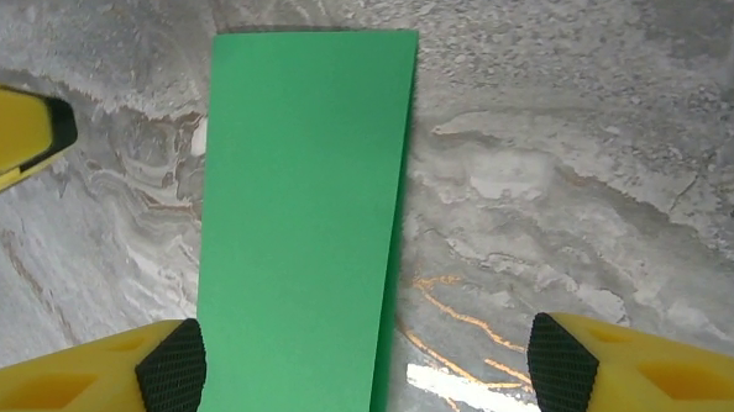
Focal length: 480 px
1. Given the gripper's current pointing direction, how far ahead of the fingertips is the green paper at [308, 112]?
About 10.3 cm along the axis.
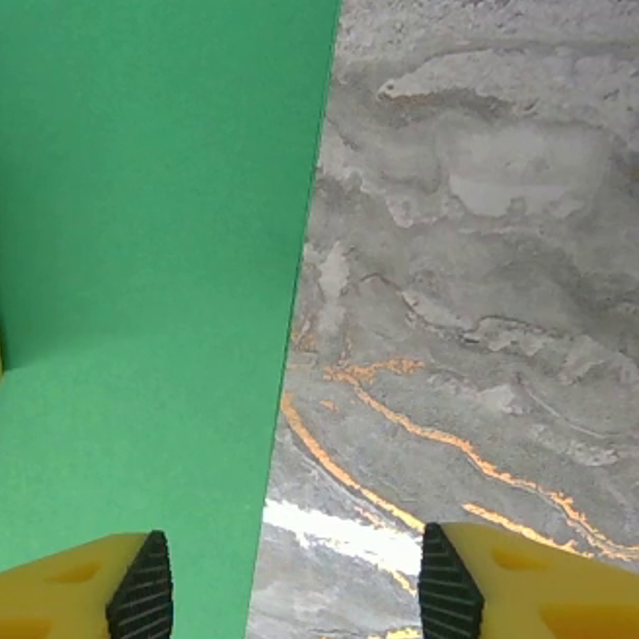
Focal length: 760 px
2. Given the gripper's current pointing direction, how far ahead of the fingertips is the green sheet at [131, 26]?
About 7.7 cm along the axis.
